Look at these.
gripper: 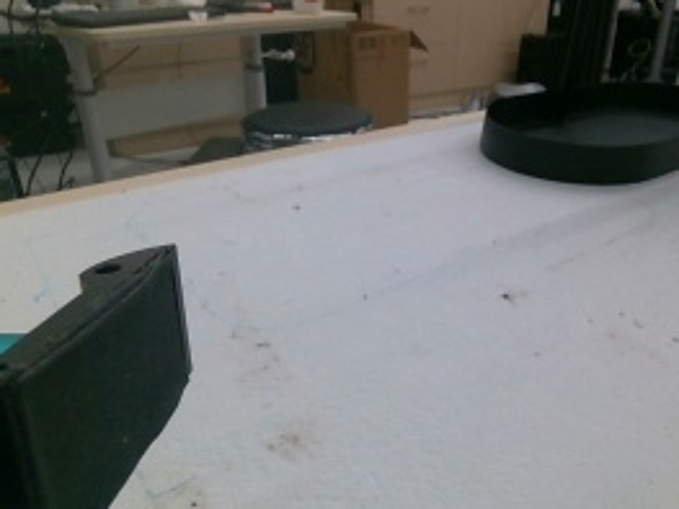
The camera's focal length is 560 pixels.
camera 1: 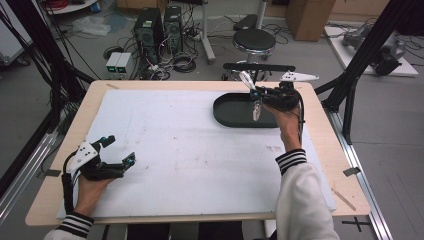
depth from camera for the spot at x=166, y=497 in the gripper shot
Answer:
17.3 centimetres
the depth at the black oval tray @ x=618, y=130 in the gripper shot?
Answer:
51.9 centimetres
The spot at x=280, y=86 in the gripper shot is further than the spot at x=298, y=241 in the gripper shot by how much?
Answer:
211.9 centimetres
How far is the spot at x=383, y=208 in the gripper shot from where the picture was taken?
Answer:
36.3 centimetres
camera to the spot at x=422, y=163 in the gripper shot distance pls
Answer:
43.7 centimetres
